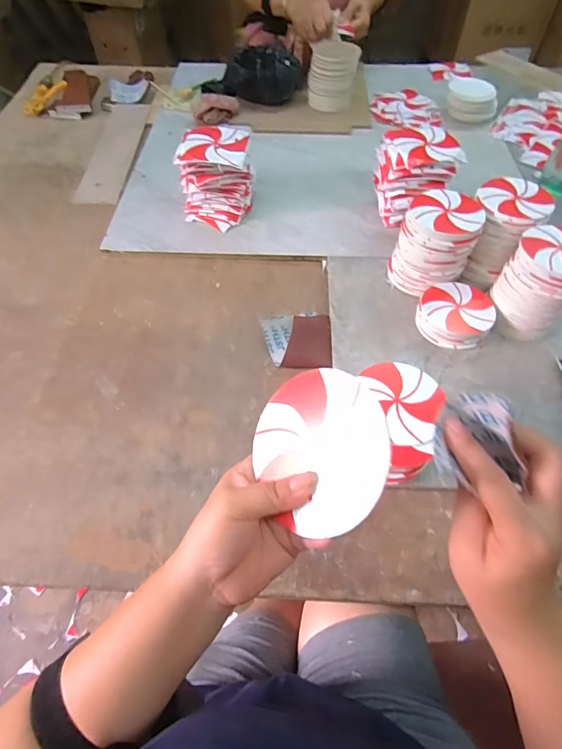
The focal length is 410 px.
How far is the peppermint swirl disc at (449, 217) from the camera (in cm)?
56.1
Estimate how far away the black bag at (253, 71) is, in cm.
97.5
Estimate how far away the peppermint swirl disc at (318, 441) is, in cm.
25.2
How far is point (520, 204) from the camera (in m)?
0.576
